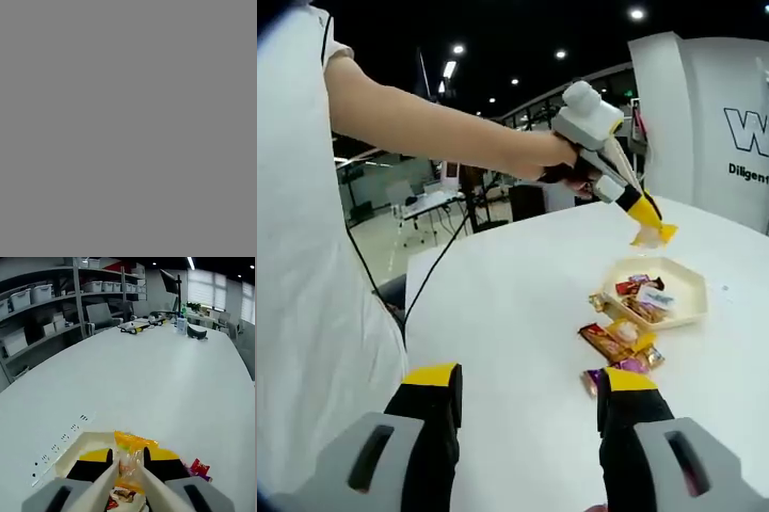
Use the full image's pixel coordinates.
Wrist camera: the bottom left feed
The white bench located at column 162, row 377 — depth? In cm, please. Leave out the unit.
50

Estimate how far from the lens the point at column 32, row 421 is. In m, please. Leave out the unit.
0.35

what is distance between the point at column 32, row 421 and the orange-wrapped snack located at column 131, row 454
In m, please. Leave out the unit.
0.40

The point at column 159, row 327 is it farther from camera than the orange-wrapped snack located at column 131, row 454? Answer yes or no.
Yes.

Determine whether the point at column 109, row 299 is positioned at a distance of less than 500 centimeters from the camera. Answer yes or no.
Yes.

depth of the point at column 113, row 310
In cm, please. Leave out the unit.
308

